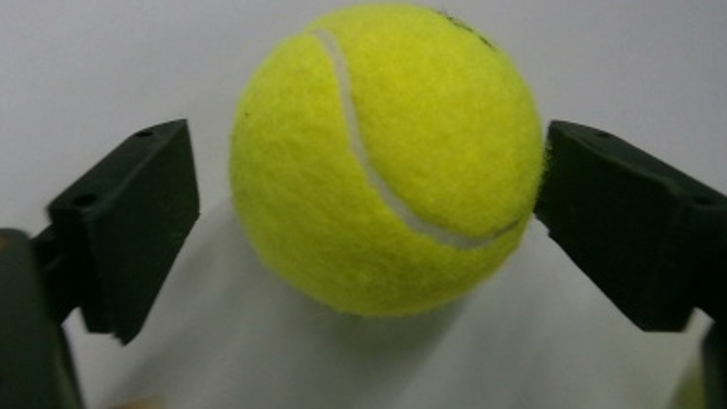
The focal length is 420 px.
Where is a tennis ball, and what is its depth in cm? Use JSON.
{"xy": [386, 150], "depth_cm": 6.3}
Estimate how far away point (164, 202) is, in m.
0.083
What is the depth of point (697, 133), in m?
0.154
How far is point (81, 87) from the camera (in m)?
0.131
